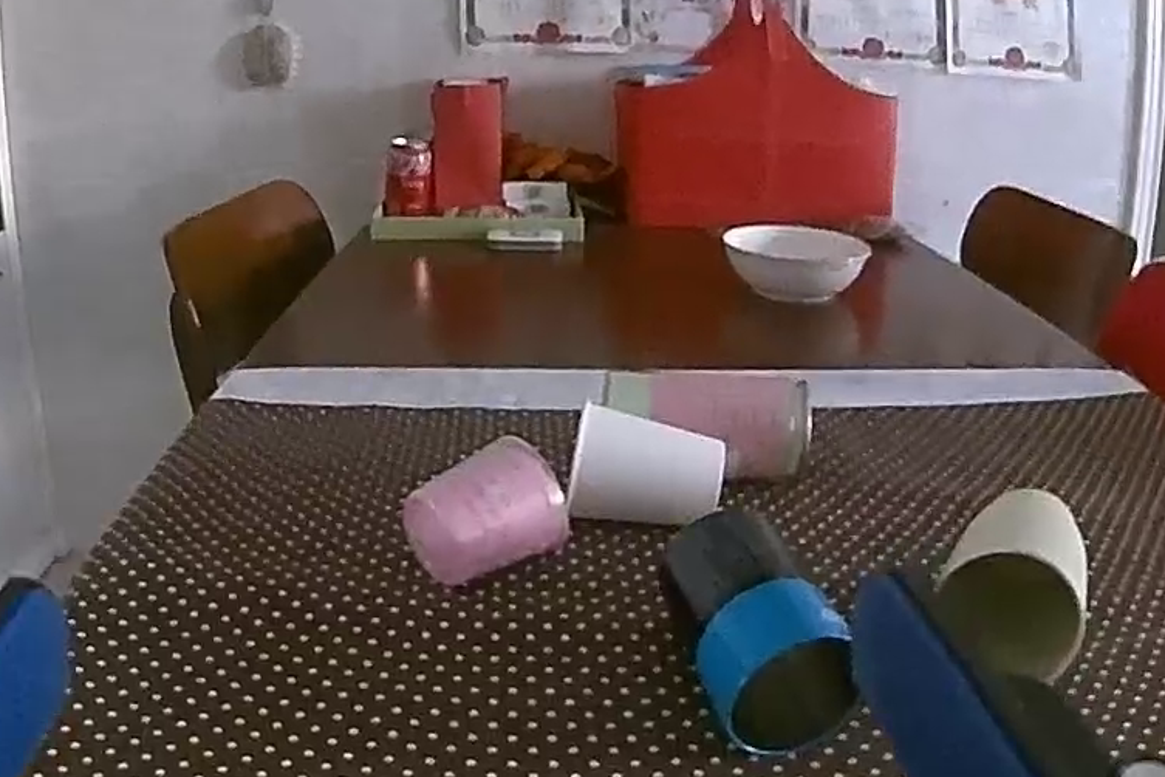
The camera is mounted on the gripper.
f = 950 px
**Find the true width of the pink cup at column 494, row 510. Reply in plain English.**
Just about 8.7 cm.

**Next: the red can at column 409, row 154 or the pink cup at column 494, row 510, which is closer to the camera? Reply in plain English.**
Looks like the pink cup.

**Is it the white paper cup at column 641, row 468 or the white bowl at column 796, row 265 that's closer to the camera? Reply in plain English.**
It looks like the white paper cup is nearer.

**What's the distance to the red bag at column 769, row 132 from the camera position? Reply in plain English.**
Looks like 131.5 cm.

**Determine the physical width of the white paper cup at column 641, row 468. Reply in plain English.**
5.8 cm, roughly.

